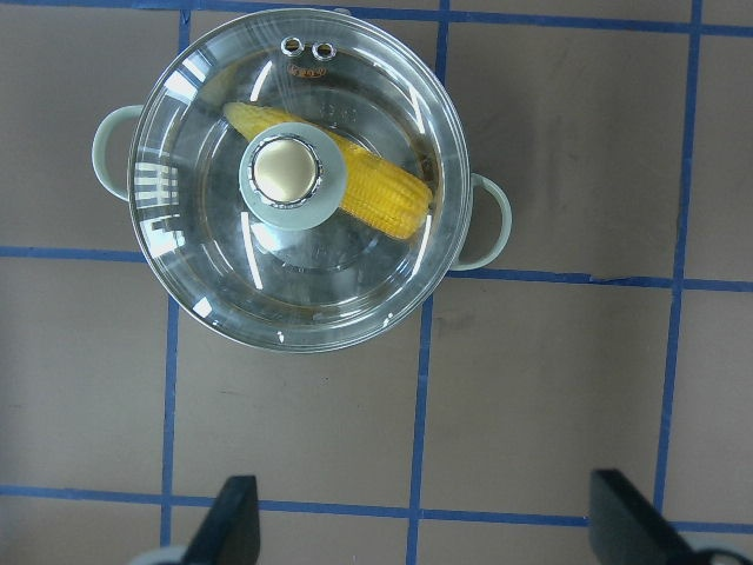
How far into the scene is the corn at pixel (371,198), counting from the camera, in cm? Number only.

42.0

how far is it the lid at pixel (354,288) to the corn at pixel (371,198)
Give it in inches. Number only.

2.9

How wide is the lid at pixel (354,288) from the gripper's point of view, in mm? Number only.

246

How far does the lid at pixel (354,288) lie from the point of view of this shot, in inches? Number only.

17.4

